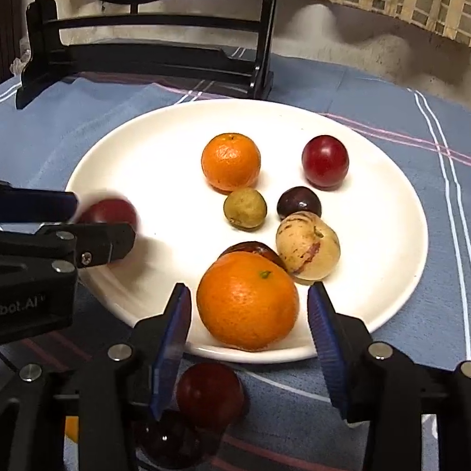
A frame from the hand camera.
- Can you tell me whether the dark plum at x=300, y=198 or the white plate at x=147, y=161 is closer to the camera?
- The dark plum, it seems.
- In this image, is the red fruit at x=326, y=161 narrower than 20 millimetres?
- No.
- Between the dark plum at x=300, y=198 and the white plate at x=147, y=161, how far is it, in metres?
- Close to 0.133 metres.
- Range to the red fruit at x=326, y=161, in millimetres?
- 239 millimetres or so.
